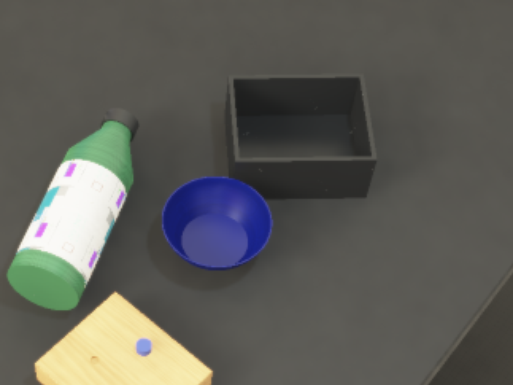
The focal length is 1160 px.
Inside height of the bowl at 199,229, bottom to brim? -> about 0.029 metres
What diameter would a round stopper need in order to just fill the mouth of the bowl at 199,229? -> about 0.086 metres
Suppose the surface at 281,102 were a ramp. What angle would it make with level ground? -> about 90 deg
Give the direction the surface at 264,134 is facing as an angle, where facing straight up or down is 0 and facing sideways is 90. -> about 0 deg
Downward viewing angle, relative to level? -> about 53 deg
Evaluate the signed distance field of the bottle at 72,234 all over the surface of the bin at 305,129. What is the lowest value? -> about 0.077 metres
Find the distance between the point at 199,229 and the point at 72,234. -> about 0.120 metres
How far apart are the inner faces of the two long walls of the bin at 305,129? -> about 0.085 metres
